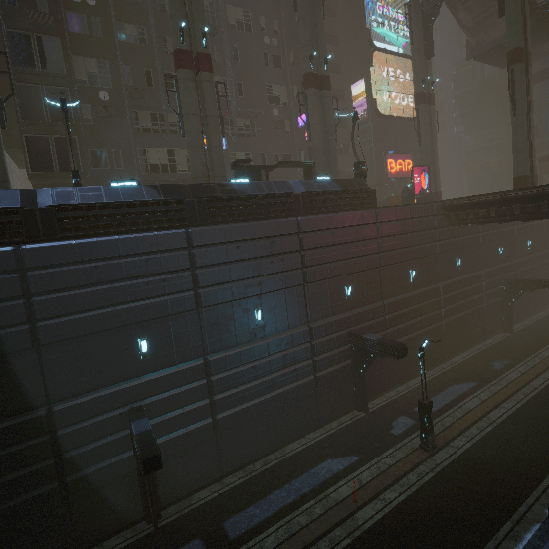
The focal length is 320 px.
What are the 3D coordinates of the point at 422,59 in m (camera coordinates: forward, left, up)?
(28.06, -13.40, 19.60)

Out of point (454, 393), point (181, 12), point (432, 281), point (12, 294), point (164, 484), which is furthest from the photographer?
point (432, 281)

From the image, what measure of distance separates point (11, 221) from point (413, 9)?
3462 cm

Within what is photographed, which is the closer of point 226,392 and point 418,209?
point 226,392

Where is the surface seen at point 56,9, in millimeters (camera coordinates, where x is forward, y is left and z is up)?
(18562, 13392, 16269)

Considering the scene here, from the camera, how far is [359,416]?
19.2 m

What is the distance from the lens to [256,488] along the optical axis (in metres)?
14.8

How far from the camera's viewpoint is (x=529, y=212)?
62.8ft

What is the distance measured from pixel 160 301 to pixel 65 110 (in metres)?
10.3

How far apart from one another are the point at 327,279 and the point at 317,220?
11.5 feet

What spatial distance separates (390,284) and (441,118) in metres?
52.8

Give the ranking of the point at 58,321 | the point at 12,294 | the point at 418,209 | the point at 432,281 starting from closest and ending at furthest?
the point at 12,294 → the point at 58,321 → the point at 418,209 → the point at 432,281

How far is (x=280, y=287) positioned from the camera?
16577mm

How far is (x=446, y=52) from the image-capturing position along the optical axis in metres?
54.9

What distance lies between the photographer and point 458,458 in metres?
15.2

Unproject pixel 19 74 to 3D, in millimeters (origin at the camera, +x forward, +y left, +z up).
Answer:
(17936, 14973, 11777)

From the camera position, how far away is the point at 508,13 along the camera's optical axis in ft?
72.0

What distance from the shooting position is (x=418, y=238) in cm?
2209

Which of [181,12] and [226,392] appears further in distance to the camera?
[181,12]

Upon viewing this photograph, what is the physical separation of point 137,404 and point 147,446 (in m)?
3.18

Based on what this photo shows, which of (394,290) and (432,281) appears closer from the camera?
(394,290)

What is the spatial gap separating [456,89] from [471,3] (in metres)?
29.7

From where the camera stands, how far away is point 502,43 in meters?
29.0
